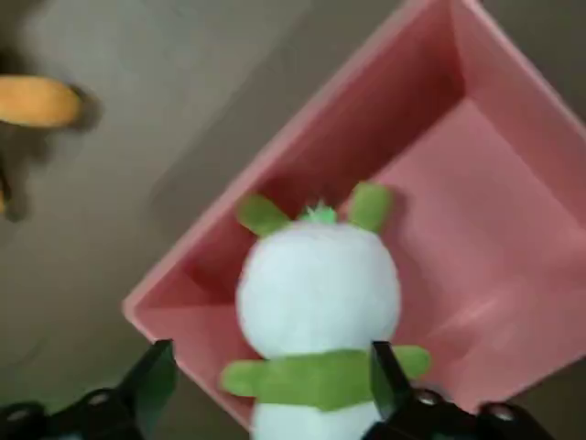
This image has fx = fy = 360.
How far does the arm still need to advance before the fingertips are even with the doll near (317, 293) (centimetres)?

8.3

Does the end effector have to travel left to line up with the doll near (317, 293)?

No.

